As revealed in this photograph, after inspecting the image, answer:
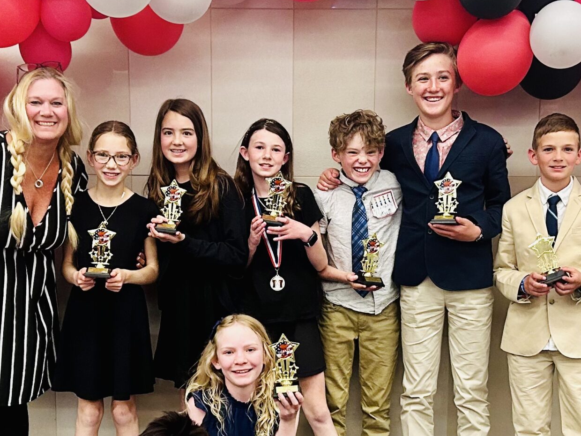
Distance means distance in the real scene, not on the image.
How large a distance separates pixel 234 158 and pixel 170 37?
58cm

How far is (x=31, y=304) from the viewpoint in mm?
3268

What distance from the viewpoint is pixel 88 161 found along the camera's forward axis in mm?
3537

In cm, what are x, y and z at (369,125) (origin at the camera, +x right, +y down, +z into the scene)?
(32, -37, 331)

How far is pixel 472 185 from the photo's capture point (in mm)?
3294

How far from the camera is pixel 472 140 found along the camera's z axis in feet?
10.9

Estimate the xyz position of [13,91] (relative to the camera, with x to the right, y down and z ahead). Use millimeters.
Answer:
(-1057, -476, 3221)

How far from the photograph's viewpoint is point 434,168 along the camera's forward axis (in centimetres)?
332

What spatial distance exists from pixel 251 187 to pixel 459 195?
870 mm

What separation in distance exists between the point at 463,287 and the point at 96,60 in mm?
1918

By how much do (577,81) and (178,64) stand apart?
68.8 inches

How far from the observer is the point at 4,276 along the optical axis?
10.6 ft

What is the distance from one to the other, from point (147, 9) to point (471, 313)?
1.82 m

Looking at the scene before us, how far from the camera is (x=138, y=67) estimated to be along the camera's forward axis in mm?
3746

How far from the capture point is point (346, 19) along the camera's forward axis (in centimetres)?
371

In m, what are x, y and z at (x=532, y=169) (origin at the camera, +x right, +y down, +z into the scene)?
(1.09, -0.22, 3.62)

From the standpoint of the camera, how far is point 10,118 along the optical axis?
3210 millimetres

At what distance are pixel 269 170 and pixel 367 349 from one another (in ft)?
2.83
